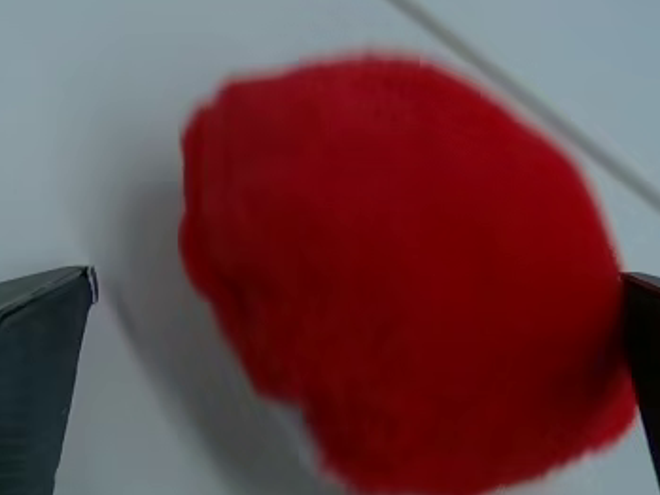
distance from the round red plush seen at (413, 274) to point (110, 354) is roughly 4.7cm
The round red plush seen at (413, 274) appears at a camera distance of 8.6cm.
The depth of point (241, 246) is 9.0cm.
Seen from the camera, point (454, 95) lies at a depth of 9.5cm.
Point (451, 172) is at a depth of 9.5cm.
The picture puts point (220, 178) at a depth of 9.0cm.
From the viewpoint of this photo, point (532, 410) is 8.9cm away.
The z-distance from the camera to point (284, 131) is 9.1cm.
